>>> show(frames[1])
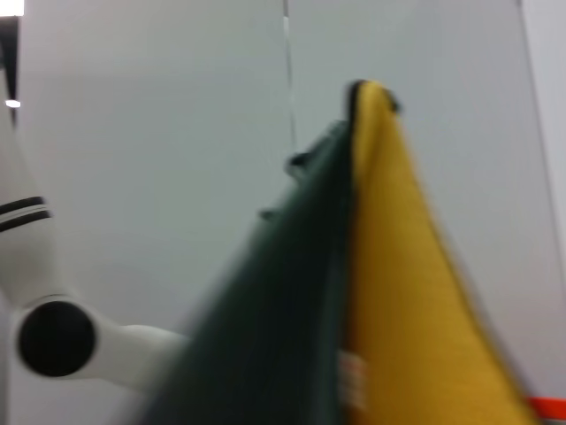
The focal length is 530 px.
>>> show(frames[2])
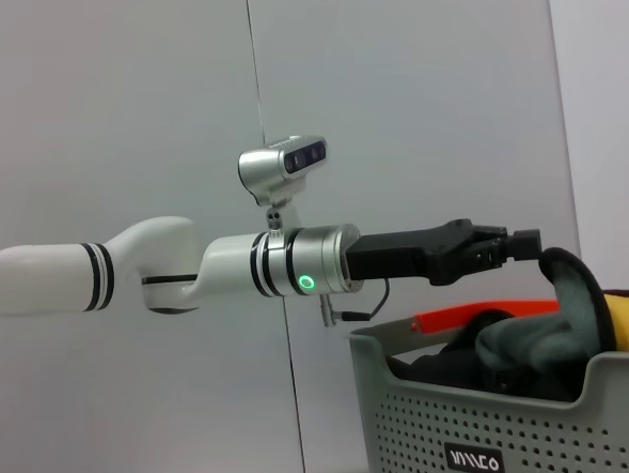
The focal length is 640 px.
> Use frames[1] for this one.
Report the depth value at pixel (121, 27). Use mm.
804 mm
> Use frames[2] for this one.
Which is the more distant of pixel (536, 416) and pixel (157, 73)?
Pixel (157, 73)
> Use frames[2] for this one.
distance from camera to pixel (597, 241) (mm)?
879 mm
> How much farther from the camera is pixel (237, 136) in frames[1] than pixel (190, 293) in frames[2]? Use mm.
220 mm
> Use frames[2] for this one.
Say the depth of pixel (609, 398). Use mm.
428 mm
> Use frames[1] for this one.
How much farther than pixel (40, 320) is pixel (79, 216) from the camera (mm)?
314 mm
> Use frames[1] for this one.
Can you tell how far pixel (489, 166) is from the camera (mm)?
859 mm
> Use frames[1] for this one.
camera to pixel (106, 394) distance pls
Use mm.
719 mm
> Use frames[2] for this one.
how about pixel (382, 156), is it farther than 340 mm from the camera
Yes
